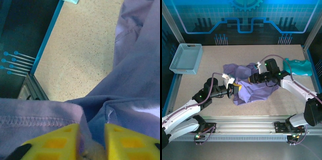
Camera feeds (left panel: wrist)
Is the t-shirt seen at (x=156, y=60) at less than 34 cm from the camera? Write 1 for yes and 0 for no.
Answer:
1
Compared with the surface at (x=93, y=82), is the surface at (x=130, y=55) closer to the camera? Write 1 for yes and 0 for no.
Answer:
1
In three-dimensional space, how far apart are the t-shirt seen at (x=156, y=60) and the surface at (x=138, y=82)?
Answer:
4.0 cm
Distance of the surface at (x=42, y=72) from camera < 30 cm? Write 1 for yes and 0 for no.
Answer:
0
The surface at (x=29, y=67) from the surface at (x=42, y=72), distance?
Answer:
16.9 cm
